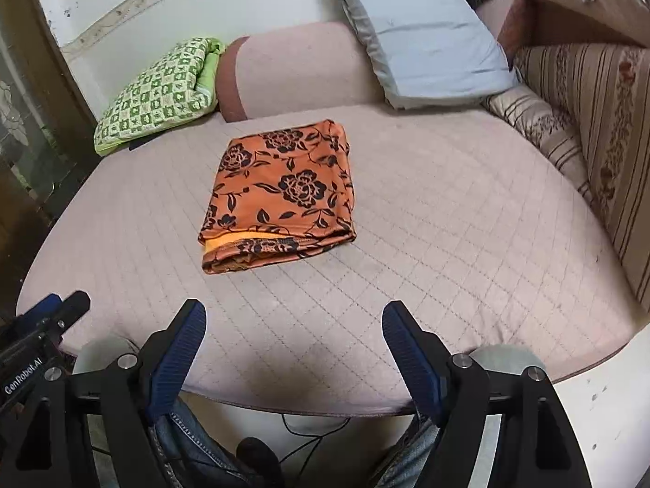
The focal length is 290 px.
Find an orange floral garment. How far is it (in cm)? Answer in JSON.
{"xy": [281, 199], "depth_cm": 43.5}
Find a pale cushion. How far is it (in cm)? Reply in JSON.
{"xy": [472, 230], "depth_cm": 35.1}
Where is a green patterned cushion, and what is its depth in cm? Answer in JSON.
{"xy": [173, 92], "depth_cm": 76.5}
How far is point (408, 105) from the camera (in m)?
0.581
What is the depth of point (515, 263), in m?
0.292
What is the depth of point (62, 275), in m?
0.519
